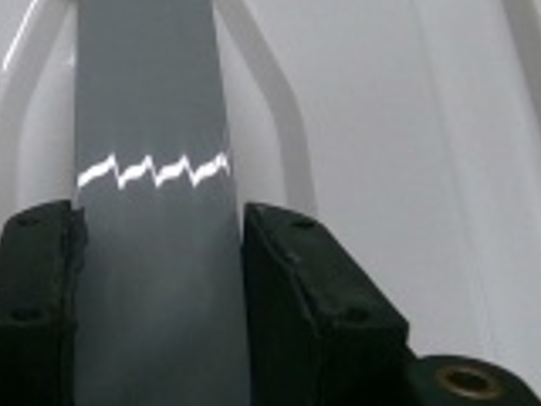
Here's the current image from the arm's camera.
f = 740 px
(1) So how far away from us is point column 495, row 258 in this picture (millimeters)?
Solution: about 113 mm
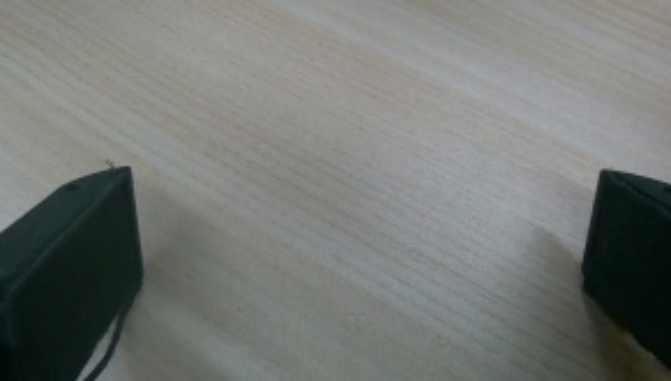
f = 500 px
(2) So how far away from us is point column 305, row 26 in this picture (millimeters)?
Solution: about 127 mm
